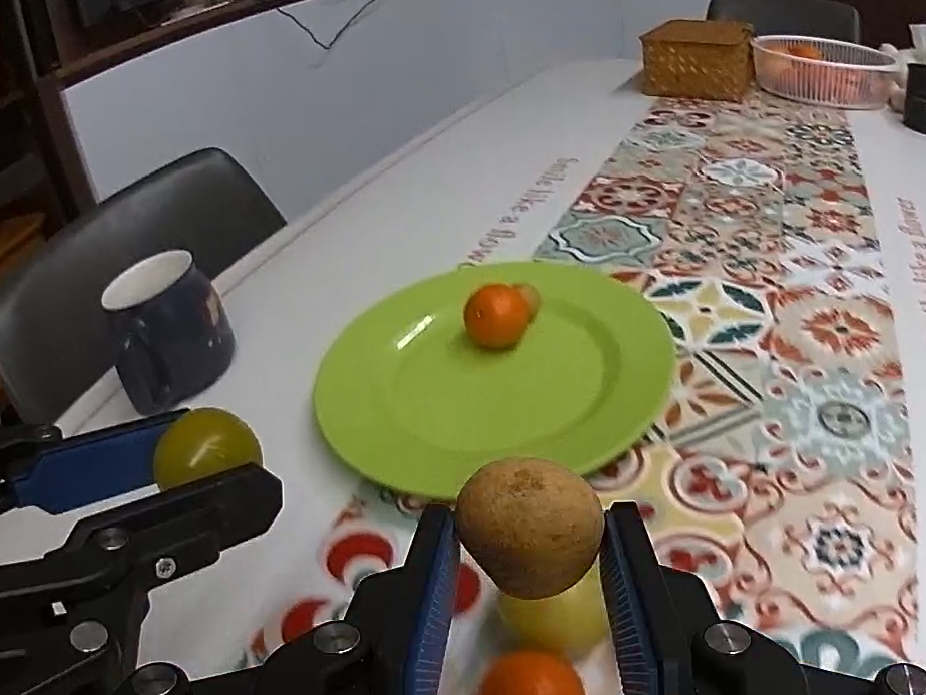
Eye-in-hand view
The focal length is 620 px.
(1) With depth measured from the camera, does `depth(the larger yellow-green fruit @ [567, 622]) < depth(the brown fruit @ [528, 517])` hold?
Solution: no
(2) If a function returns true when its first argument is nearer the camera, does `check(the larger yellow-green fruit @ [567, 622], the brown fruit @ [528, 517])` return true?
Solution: no
